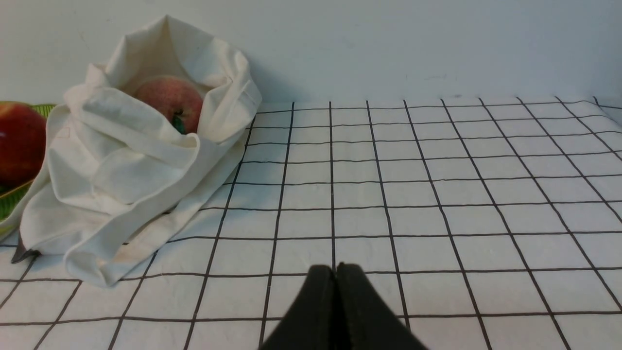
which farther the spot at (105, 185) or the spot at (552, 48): spot at (552, 48)
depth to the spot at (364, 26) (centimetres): 52
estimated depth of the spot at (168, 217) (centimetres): 37
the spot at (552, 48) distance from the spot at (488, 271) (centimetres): 34
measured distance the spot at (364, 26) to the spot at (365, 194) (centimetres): 22
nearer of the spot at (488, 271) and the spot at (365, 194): spot at (488, 271)
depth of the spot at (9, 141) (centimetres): 41
